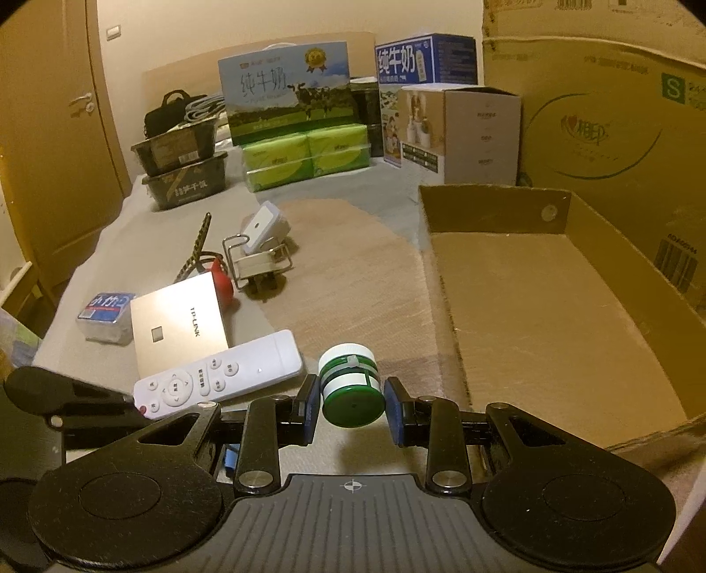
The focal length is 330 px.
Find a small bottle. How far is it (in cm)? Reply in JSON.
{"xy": [351, 388], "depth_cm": 13.2}
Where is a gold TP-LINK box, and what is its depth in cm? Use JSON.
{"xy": [177, 330], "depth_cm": 25.1}
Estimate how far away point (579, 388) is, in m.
0.197
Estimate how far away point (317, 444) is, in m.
0.195
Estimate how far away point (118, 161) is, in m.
1.336
